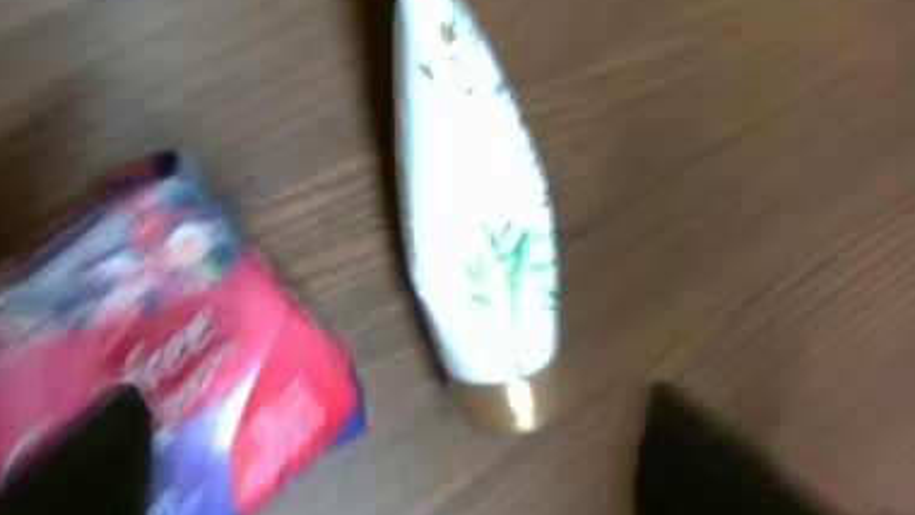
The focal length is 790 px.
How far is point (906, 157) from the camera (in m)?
0.473
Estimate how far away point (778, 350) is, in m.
0.449
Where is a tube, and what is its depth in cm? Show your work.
Position in the image: (480, 229)
Opposite edges: (399, 184), (540, 166)
Size in pixels = √((540 − 399)² + (184 − 166)²) = 142 px
Real size ≈ 5.7 cm
Depth = focal length × real size ÷ size in pixels = 790 × 5.7 ÷ 142 = 31.7 cm
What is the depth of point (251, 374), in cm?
26.3
